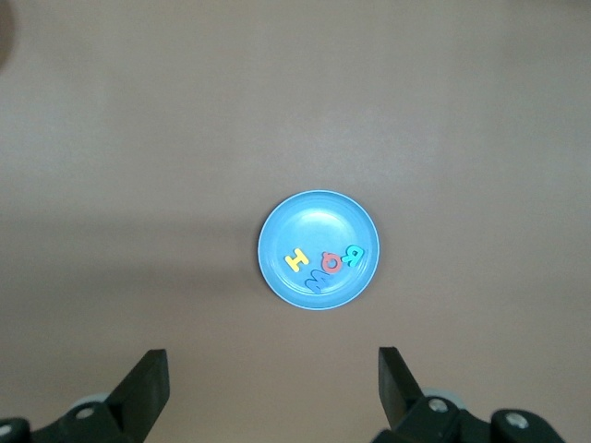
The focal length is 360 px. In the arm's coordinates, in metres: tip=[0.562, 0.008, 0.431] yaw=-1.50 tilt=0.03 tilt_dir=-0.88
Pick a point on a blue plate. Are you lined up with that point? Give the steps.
Blue plate: at (319, 242)
Spot straight below the gripper: (281, 234)
Gap right in the picture ~ 0.062 m
Gap up in the picture ~ -0.014 m
Picture right, in the arm's axes = (cos(yaw), sin(yaw)) = (cos(-1.50), sin(-1.50)) = (0.071, -0.997)
Picture up, in the arm's axes = (-sin(yaw), cos(yaw)) = (0.997, 0.071)
Move = gap right * picture right + gap up * picture up = 0.062 * (0.071, -0.997) + (-0.014) * (0.997, 0.071) = (-0.010, -0.063) m
Target = tip + move = (0.562, 0.008) + (-0.010, -0.063) = (0.552, -0.055) m
Length of the move = sqrt((-0.010)**2 + (-0.063)**2) = 0.064 m
Lined up (within 0.02 m)? 0.064 >= 0.02, so no
